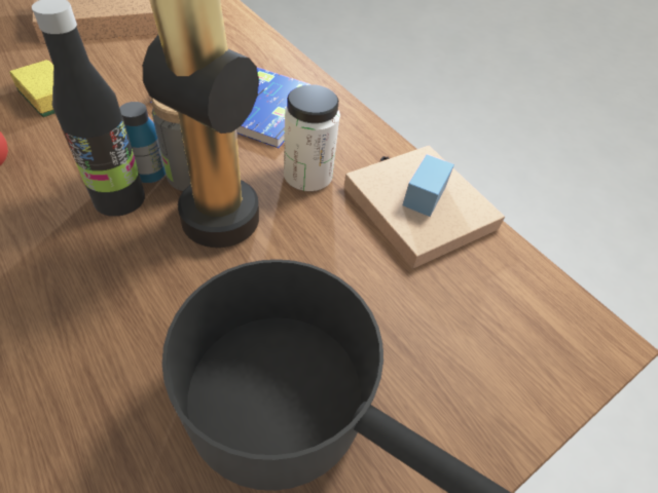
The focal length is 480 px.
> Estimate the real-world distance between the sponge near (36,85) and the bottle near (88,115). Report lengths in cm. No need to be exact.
29 cm
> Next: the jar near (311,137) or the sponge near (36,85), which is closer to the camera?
The jar
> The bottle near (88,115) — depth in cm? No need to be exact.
46 cm
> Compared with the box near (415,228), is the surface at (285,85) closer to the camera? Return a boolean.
False
